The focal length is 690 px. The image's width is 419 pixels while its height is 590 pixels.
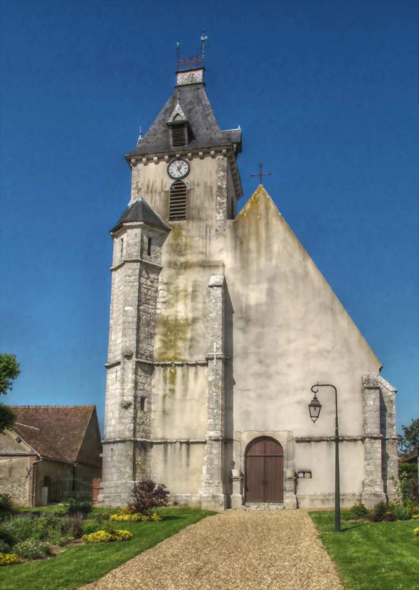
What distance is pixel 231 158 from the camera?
3142cm

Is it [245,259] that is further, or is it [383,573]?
[245,259]

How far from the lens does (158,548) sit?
53.2 ft

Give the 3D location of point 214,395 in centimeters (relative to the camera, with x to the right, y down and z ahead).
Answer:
(19, 390, 2695)

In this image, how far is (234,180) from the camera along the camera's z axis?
33344 mm

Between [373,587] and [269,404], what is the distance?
51.2 feet

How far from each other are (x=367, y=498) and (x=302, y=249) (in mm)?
10241

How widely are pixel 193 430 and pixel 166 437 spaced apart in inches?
44.6

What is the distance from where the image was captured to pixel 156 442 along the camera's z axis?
2752 cm

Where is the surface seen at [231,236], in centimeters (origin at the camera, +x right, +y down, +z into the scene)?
(93, -251, 2981)

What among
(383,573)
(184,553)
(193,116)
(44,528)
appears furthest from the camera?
(193,116)

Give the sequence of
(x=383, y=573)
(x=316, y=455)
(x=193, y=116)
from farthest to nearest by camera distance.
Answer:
(x=193, y=116), (x=316, y=455), (x=383, y=573)

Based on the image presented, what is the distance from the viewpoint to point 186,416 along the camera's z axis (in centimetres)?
2773

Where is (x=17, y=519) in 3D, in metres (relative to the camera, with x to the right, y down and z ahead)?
(-5.35, 6.24, 19.23)

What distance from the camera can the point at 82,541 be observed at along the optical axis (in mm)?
17906

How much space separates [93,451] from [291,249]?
550 inches

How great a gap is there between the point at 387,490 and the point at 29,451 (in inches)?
559

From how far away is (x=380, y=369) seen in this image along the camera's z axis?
27.2 metres

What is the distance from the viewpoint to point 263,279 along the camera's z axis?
95.0ft

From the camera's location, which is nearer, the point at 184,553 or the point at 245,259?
the point at 184,553

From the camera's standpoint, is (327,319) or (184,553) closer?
(184,553)

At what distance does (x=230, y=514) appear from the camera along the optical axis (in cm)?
2378

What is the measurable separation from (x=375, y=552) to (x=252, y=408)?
12.8 m
